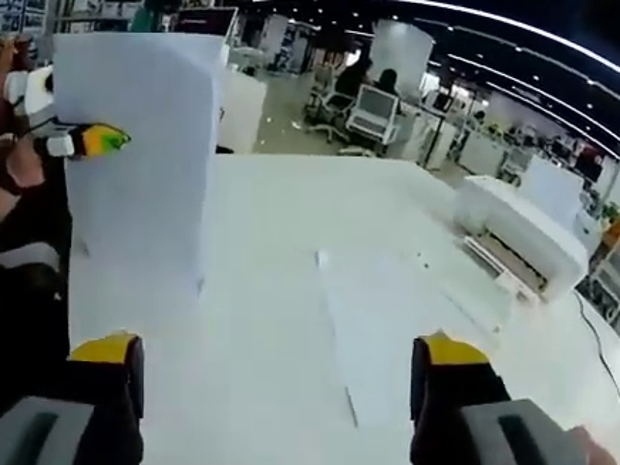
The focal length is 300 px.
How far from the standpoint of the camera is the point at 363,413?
0.285m

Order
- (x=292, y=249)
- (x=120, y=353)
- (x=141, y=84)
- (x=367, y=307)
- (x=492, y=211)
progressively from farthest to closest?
(x=492, y=211), (x=292, y=249), (x=367, y=307), (x=141, y=84), (x=120, y=353)

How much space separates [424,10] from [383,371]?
19.476 ft

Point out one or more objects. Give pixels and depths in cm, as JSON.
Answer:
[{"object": "table", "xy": [276, 287], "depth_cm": 41.2}]

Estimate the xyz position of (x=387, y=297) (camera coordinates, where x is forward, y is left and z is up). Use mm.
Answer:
(458, -124, -104)

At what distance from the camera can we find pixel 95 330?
259 millimetres

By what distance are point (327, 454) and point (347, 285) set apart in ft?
0.868

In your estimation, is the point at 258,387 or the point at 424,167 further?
the point at 424,167

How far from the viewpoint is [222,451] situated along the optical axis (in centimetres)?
21.2

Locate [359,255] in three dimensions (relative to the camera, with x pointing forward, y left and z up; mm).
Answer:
(532, -88, -41)

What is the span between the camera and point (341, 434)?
0.846 ft

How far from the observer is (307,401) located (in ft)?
0.927

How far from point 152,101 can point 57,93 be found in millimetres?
143

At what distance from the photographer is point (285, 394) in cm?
28.3

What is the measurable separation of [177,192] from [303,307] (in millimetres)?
227

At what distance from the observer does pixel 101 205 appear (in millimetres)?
282

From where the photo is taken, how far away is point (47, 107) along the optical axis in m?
0.211

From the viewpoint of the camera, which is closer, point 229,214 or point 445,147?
point 229,214
